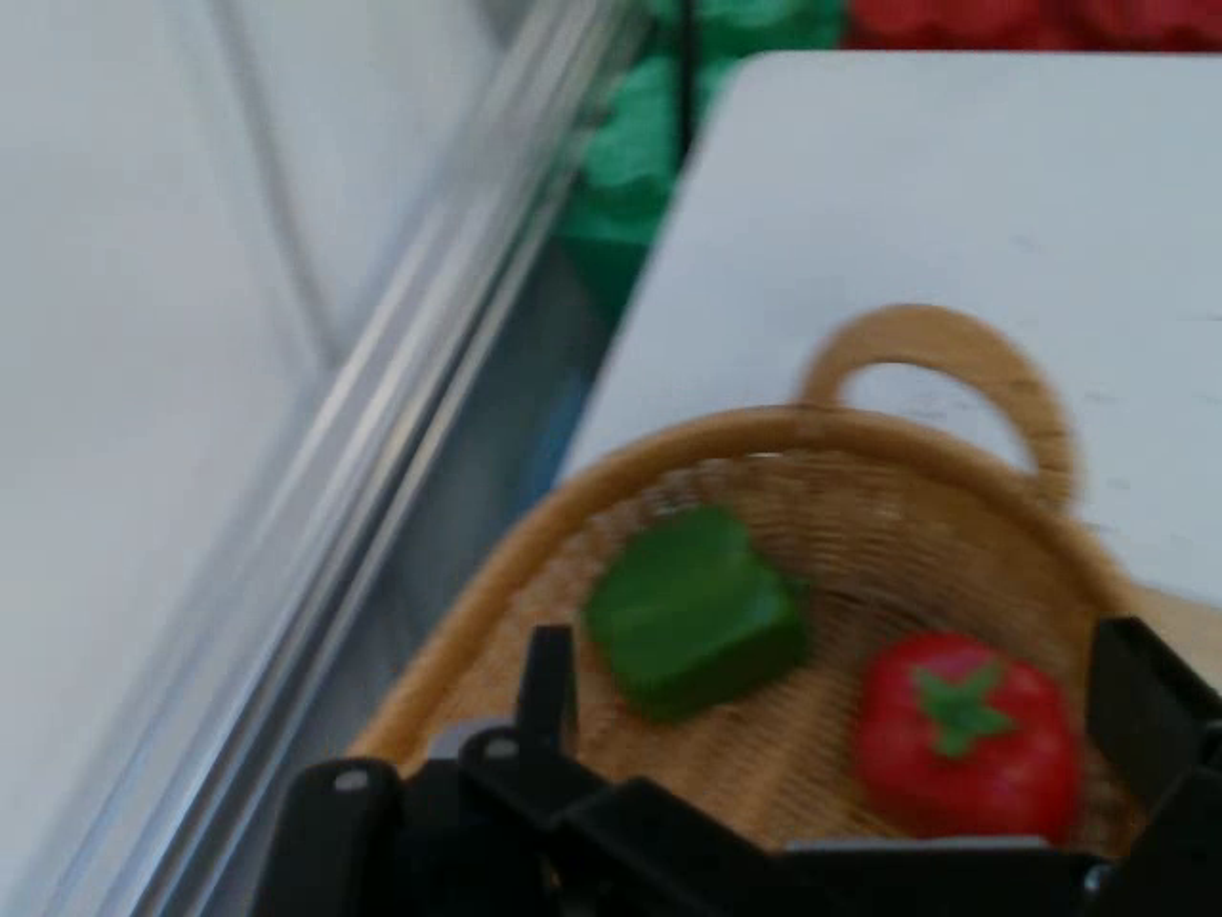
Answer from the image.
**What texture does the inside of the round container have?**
It has a woven, wicker-like texture.

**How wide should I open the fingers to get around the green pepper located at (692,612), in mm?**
About 72 mm, judging by the image.

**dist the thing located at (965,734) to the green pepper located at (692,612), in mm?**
Estimated: 100 mm.

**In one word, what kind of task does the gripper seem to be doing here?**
Picking

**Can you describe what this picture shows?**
A black gripper reaches over a round brown wicker basket holding a blocky green item and a red tomato-like item with a green star-shaped top, beside a white surface and a metallic rail.

